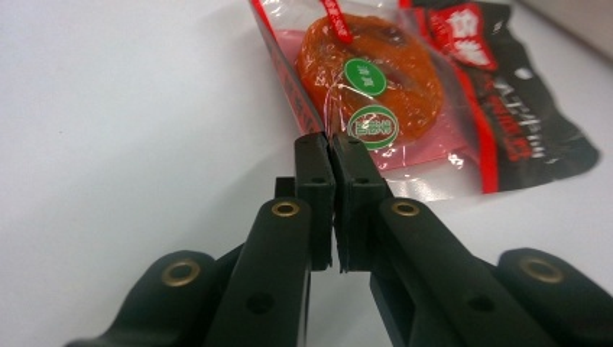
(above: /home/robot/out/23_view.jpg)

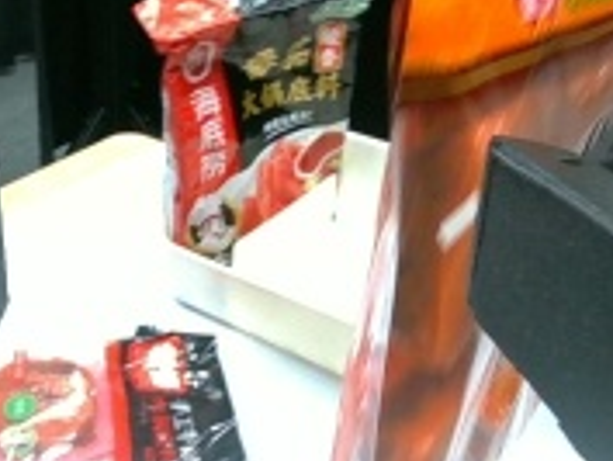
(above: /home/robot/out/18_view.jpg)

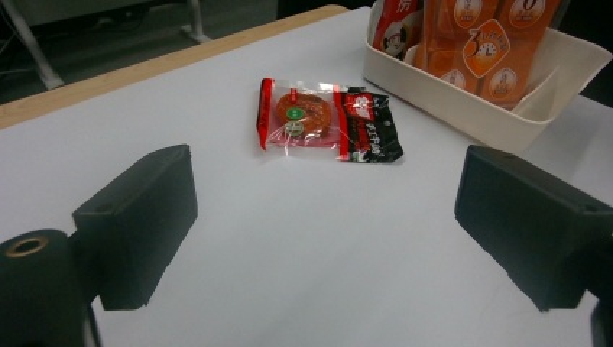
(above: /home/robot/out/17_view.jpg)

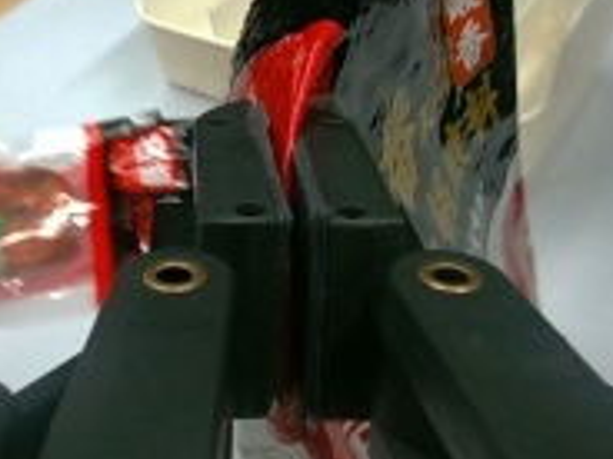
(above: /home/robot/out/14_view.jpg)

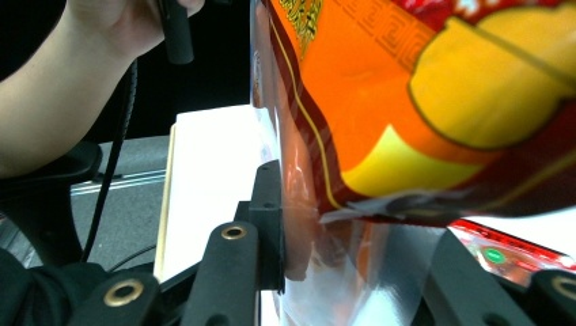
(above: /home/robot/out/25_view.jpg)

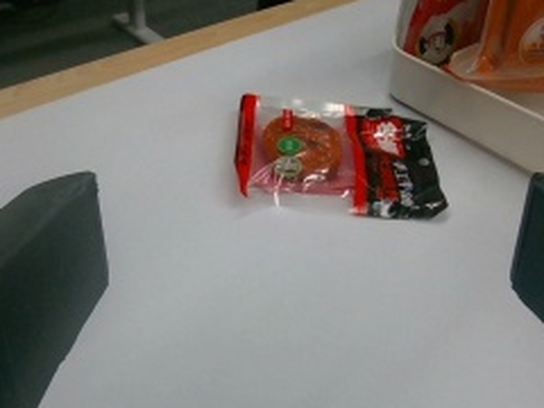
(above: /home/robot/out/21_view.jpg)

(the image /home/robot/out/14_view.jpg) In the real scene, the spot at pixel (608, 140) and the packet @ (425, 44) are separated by 26.2 cm, point to point.
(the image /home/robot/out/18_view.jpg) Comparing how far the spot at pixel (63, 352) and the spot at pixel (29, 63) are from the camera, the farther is the spot at pixel (29, 63).
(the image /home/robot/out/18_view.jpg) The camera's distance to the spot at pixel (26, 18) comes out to 261.4 cm.
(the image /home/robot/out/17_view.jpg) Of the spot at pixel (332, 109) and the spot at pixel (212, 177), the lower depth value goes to the spot at pixel (212, 177).
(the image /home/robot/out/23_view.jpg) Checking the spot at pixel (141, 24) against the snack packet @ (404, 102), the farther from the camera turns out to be the spot at pixel (141, 24).
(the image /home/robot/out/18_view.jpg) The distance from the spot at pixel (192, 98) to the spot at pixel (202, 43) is 3.3 cm.
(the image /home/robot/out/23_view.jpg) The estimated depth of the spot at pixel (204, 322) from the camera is 5.4 cm.
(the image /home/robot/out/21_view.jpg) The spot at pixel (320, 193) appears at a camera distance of 35.0 cm.
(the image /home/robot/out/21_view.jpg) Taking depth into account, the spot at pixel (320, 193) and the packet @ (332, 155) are 3.1 cm apart.
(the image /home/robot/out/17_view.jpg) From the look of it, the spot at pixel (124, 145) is 30.5 cm from the camera.
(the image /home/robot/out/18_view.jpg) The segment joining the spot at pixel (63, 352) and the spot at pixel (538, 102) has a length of 33.5 cm.
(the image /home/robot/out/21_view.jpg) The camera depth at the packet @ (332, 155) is 35.9 cm.
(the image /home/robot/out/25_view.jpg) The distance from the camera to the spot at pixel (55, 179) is 39.0 cm.
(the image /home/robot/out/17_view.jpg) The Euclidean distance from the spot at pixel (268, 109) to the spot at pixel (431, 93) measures 18.7 cm.
